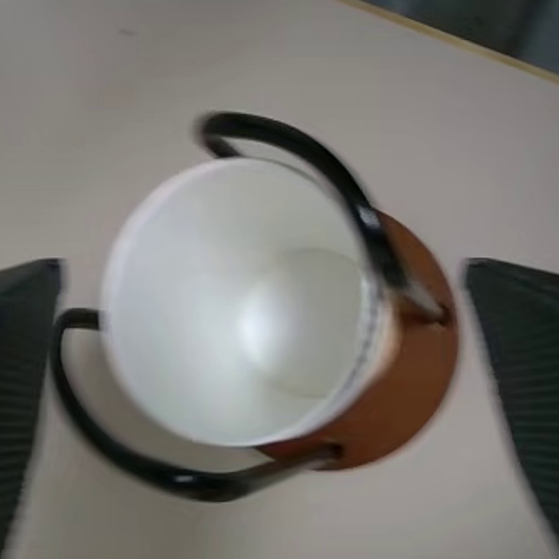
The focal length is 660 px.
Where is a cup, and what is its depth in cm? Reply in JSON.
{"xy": [256, 282], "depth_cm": 24.7}
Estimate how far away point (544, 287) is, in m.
0.082
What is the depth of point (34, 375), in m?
0.091
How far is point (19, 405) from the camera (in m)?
0.084
